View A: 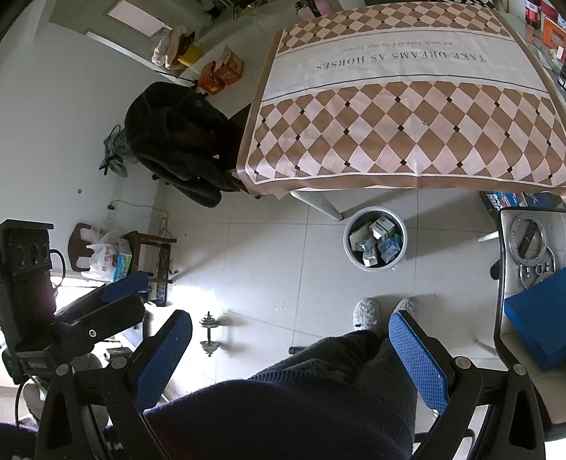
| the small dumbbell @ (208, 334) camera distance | 1.44 metres. |
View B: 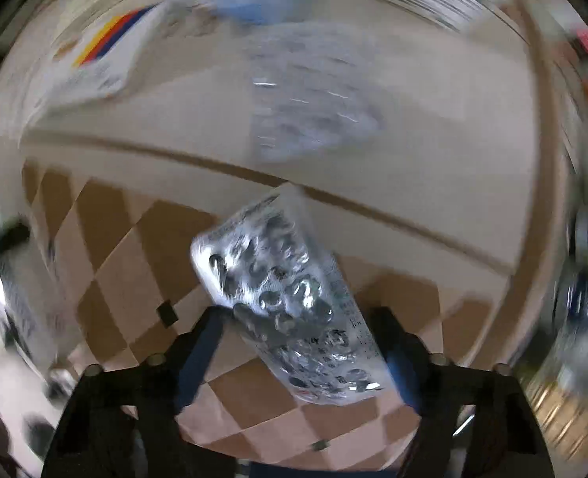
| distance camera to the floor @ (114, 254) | 0.12 metres. |
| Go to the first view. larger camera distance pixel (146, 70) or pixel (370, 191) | Pixel (146, 70). |
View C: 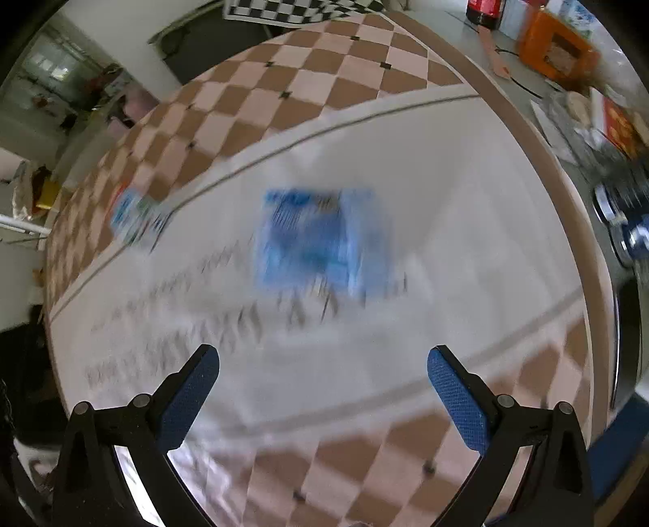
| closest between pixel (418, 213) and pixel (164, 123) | Pixel (418, 213). |
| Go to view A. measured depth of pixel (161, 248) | 1.98 metres. |
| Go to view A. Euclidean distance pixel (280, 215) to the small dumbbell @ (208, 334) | 0.93 metres. |
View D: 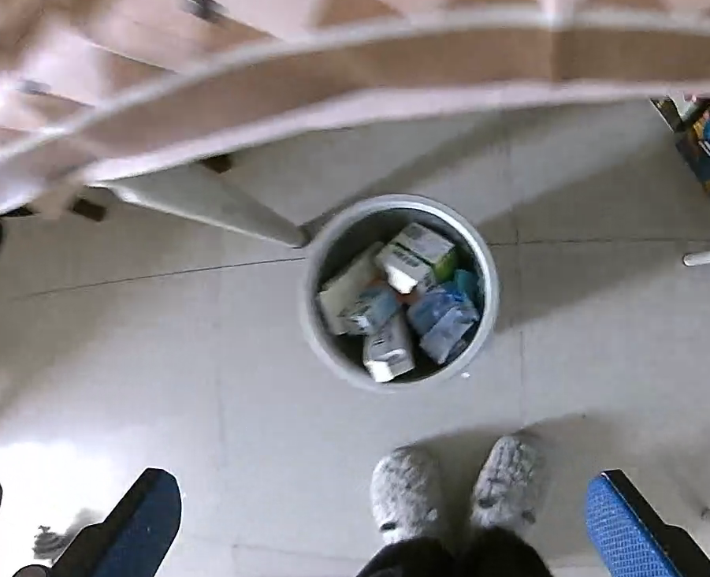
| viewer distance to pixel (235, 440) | 0.93 metres. |
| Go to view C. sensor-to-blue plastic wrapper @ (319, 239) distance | 0.17 metres. |
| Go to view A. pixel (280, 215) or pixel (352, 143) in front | Pixel (352, 143). |
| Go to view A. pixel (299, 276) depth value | 1.26 metres. |
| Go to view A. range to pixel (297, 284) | 1.25 metres. |
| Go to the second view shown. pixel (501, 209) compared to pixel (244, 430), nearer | Pixel (501, 209). |
